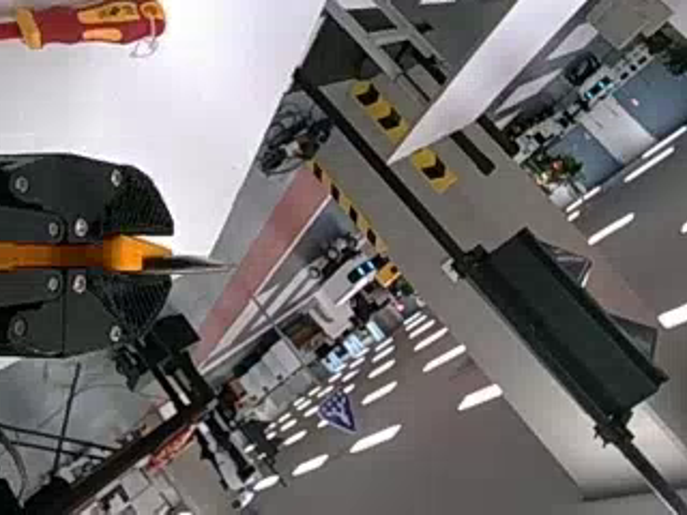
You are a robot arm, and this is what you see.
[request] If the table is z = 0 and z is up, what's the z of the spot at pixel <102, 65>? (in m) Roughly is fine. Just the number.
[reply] 0.00
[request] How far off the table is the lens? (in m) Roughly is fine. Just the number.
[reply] 0.30
